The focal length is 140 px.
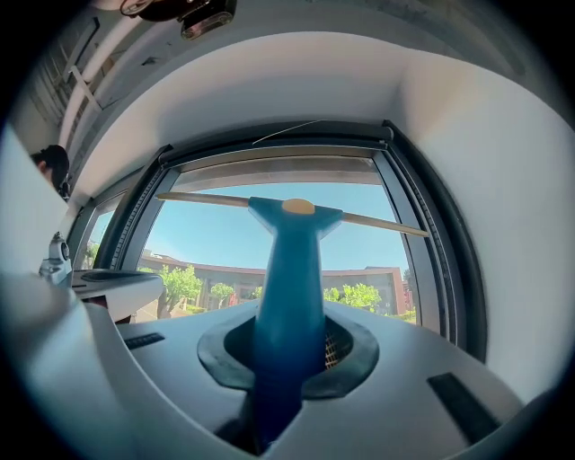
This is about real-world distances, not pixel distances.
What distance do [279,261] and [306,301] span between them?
0.093ft

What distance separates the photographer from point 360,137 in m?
0.313

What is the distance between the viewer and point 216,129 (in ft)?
1.277

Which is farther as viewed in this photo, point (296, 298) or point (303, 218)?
point (303, 218)

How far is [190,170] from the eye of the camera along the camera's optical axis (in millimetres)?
435

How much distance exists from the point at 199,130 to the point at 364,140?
0.552m

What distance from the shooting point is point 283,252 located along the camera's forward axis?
8.6 centimetres

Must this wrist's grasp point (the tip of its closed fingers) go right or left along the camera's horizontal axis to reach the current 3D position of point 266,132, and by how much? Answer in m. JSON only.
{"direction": "left", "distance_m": 0.057}

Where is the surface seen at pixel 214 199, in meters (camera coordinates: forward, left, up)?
(0.122, 0.073, 0.031)

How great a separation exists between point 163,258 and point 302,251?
0.436 meters

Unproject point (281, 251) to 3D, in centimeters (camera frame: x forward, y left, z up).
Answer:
(8.7, 0.5, -1.3)

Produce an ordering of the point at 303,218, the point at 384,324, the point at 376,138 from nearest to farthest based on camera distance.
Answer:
the point at 384,324, the point at 303,218, the point at 376,138

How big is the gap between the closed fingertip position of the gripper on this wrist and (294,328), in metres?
0.045

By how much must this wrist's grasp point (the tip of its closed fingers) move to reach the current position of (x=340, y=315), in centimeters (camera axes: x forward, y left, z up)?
(-3.5, -3.8, 0.1)

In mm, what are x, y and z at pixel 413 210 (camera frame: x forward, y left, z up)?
(237, -276, 44)

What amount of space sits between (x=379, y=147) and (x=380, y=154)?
3.0 cm

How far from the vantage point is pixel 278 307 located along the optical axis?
68 millimetres

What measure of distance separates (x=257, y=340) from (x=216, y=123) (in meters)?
0.573

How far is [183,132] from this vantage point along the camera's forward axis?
1.221 ft

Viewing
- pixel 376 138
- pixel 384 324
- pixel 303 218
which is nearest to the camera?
pixel 384 324

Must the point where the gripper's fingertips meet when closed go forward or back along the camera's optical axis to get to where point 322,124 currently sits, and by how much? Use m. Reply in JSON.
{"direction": "forward", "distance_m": 0.217}

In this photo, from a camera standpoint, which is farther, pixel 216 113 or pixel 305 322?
pixel 216 113

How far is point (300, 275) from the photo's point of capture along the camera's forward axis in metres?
0.078

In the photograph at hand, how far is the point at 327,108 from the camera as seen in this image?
0.324 m

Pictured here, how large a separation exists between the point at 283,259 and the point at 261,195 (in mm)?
326

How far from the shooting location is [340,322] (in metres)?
0.066
